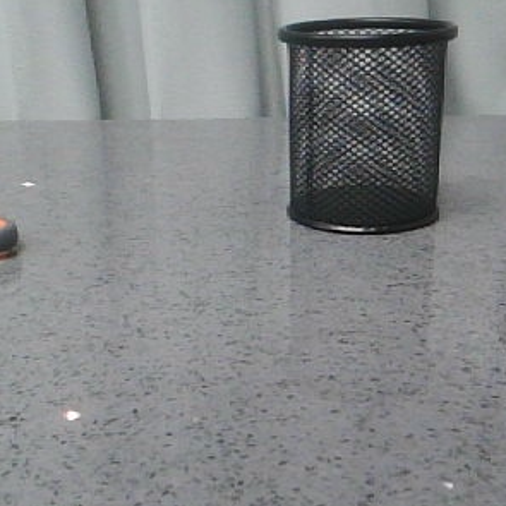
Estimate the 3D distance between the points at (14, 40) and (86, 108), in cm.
7.6
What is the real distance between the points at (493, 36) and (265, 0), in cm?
19.8
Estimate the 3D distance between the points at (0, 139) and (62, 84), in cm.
9.4
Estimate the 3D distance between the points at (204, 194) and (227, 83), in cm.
9.5
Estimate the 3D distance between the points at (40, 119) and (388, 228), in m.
0.40
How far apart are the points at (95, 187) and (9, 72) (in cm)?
12.4
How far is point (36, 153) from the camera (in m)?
0.71
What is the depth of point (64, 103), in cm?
69.8
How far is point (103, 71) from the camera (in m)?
0.73
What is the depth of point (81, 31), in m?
0.68
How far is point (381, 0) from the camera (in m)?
0.66
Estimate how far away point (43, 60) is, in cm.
68.3
